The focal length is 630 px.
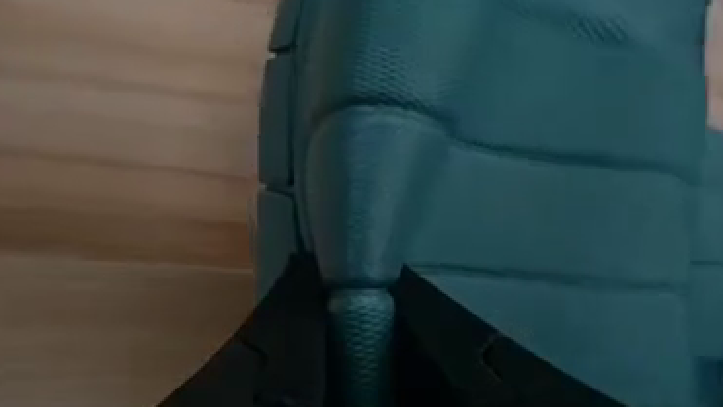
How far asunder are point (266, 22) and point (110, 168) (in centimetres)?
11.8

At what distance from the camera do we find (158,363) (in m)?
0.15

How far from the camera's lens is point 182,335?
0.505 feet

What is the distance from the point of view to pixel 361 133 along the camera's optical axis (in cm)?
9.9

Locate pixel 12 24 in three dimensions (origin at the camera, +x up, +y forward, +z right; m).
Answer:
(0.080, 0.263, -0.156)

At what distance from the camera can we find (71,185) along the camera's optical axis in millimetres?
277

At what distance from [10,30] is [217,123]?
107 millimetres

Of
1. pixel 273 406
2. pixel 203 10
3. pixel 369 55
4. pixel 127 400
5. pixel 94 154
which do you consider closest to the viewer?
pixel 273 406

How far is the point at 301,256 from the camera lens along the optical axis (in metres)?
0.10

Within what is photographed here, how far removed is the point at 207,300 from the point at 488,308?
77 mm

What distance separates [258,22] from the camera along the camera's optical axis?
33.7 centimetres

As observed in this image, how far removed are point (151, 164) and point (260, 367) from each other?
0.25 meters

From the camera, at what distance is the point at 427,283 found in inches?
3.80

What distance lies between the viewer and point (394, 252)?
91mm

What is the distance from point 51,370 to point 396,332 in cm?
9.3

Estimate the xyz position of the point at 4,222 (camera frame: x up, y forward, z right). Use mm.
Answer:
(-9, 261, -157)

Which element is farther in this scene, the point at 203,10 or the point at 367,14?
the point at 203,10

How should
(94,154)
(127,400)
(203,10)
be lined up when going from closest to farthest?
(127,400), (94,154), (203,10)

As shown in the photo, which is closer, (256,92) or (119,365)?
(119,365)

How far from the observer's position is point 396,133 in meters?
0.10

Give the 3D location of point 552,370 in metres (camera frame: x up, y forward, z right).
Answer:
(-0.018, 0.070, 0.020)

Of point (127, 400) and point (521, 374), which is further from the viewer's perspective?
point (127, 400)
